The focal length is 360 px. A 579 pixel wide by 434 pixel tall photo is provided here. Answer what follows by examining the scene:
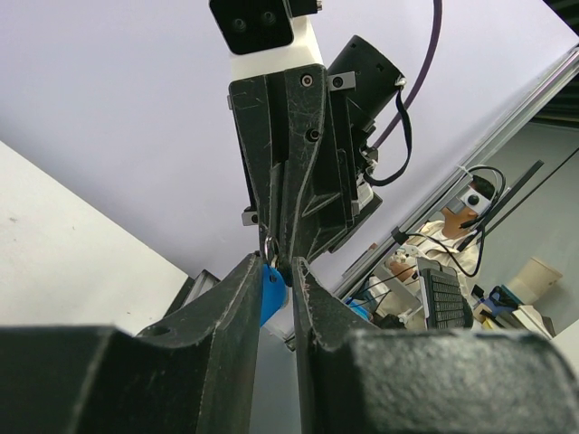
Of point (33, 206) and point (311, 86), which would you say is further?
point (33, 206)

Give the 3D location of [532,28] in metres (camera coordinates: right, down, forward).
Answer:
(0.483, -0.380, 0.694)

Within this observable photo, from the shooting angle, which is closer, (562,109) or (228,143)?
(228,143)

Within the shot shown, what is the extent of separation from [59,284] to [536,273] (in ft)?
10.37

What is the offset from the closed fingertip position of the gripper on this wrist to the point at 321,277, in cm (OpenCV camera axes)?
(9.0, 12.2, 73.7)

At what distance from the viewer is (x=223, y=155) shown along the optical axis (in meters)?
0.81

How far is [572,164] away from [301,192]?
170.04 inches

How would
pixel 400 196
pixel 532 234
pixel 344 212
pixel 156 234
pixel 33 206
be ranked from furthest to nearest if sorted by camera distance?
pixel 532 234 → pixel 156 234 → pixel 400 196 → pixel 33 206 → pixel 344 212

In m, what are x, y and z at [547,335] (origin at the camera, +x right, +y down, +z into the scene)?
(1.738, 0.767, 2.347)

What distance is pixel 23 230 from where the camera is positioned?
62.2cm

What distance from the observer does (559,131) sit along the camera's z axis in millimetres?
3797

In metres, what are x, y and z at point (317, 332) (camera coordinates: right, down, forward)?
(0.006, 0.023, 0.073)

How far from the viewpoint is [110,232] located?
30.68 inches

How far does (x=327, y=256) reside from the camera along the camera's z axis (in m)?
0.87

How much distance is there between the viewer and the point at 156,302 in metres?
0.71

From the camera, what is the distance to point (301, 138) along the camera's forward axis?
190mm

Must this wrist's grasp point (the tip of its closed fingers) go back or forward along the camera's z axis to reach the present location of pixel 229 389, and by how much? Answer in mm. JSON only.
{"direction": "back", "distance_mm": 75}

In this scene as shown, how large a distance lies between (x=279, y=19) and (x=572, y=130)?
183.82 inches

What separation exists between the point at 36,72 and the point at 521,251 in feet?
12.02

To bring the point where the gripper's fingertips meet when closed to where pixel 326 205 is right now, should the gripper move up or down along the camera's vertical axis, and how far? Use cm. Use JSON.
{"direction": "up", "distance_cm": 2.7}

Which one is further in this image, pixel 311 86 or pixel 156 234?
pixel 156 234

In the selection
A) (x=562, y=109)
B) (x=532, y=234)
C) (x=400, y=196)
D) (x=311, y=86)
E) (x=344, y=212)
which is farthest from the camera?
(x=562, y=109)

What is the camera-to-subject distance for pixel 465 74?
72.4 cm

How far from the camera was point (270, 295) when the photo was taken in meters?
0.15

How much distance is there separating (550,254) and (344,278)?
116.01 inches

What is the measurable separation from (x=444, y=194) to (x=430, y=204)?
0.04 meters

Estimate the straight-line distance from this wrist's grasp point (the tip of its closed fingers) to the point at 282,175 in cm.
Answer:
6.0
